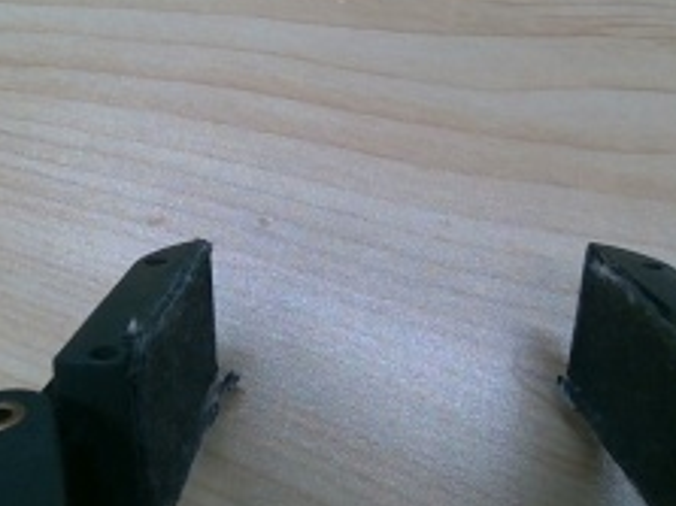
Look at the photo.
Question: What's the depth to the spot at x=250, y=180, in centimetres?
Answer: 13 centimetres.

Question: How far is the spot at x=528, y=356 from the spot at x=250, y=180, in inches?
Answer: 2 inches.

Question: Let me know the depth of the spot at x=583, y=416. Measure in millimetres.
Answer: 97 millimetres.

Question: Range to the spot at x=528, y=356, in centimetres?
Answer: 11 centimetres.

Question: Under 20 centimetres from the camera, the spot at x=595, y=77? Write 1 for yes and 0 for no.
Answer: 1

